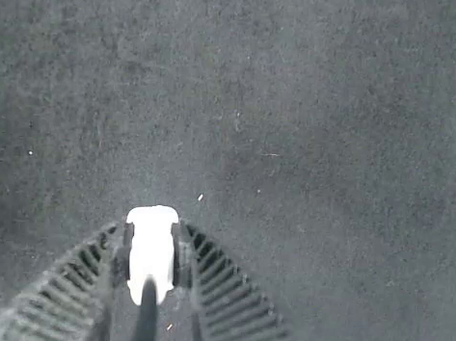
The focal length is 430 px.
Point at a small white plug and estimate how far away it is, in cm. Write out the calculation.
Position in the image: (152, 263)
Edges: (129, 255), (174, 254)
Size in pixels = √((174 - 129)² + (255 - 254)²) = 45 px
True size ≈ 1.3 cm
Depth = focal length × true size / size in pixels = 430 × 1.3 / 45 = 12.4 cm
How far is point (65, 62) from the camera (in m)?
0.169
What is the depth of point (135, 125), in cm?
17.3
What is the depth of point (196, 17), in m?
0.172
